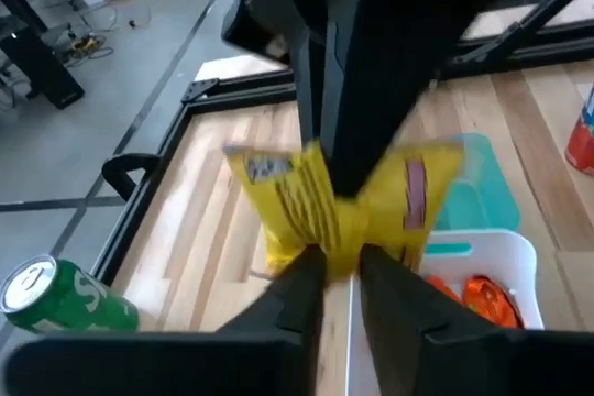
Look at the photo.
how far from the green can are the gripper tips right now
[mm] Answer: 309
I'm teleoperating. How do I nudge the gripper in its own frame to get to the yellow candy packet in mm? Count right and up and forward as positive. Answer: [12, 14, 2]
